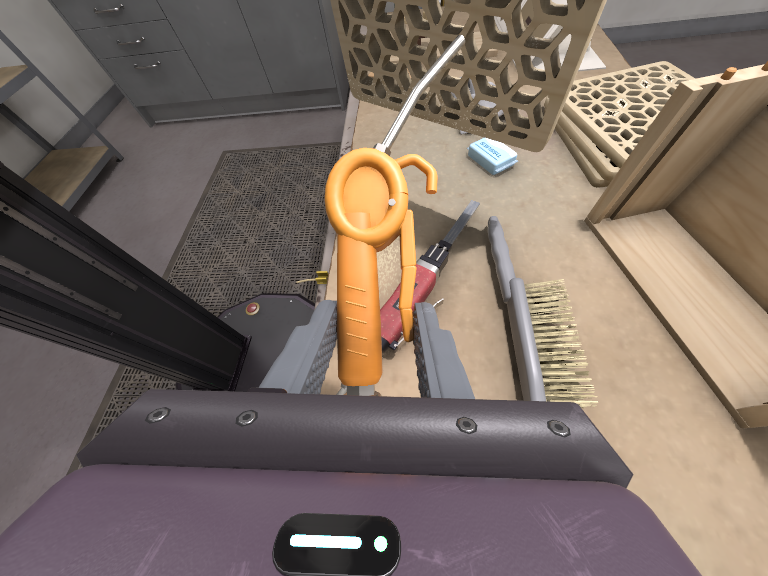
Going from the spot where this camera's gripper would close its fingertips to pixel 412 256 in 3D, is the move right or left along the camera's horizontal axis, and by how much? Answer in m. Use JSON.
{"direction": "right", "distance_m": 0.019}

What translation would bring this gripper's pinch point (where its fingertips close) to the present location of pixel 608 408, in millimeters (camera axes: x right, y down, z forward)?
(255, 118, 162)

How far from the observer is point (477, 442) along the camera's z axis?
62 millimetres

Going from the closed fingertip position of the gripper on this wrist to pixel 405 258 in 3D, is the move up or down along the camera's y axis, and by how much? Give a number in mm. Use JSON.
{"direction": "up", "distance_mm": 32}

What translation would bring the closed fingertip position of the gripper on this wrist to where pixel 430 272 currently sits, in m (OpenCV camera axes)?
(0.067, -0.037, 0.232)

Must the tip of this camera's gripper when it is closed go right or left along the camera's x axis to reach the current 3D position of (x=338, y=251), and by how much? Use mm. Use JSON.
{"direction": "left", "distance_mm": 19}

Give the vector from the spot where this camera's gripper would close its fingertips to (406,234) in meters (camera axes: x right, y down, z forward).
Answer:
(0.016, -0.044, -0.010)

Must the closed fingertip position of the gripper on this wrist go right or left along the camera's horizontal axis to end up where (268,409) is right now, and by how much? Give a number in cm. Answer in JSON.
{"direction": "left", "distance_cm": 2.3}

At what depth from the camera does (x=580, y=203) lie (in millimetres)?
477

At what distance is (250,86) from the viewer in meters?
1.94

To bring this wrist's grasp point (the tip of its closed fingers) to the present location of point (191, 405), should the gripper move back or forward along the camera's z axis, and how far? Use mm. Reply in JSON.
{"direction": "back", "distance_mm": 93}

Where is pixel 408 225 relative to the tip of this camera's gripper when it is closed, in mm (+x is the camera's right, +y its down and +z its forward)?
(17, -49, -10)

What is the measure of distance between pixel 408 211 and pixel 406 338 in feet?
0.22

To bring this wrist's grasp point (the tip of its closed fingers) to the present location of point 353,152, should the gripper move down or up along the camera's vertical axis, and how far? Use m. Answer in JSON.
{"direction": "up", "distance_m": 0.087}

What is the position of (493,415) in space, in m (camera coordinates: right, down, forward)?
(0.026, 0.030, 0.069)

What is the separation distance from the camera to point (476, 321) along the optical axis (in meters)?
0.39

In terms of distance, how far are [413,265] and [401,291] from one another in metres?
0.01

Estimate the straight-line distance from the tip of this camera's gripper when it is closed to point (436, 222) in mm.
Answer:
359

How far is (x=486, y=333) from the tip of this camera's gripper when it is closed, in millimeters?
263
